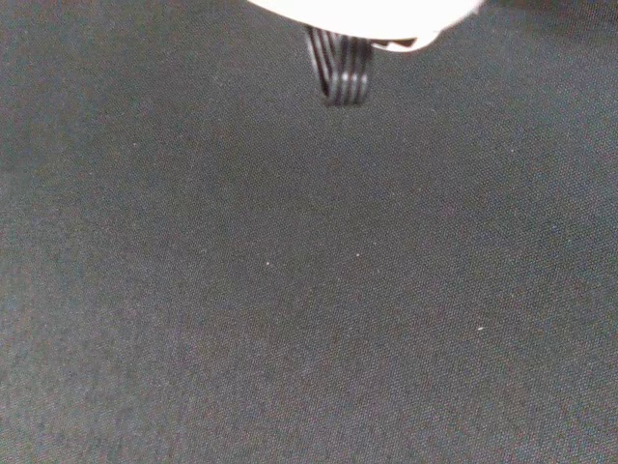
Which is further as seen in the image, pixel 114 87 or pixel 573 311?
pixel 114 87

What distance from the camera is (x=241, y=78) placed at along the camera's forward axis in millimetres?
203

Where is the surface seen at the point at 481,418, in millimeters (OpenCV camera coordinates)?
(51, 56, 180)

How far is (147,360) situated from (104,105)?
9.1 centimetres

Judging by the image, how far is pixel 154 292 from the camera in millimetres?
201

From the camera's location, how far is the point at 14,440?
205mm

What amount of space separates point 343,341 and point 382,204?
1.82 inches

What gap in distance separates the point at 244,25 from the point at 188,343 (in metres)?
0.110

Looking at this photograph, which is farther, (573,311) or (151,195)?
(151,195)

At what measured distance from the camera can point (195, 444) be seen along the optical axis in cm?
19.4

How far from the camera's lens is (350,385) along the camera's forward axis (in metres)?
0.188

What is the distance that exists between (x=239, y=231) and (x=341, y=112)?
5.2 cm

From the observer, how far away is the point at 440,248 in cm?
18.7

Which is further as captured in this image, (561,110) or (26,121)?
(26,121)

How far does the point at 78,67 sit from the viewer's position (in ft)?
0.702

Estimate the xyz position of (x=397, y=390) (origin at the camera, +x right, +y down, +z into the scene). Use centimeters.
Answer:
(2.7, 4.9, 18.5)

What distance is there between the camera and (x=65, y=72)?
0.704 feet

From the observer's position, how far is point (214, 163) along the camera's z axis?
0.663 feet

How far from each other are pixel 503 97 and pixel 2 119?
17.6cm

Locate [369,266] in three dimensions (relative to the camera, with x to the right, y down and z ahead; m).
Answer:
(0.019, 0.011, 0.190)

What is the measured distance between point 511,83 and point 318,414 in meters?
0.122
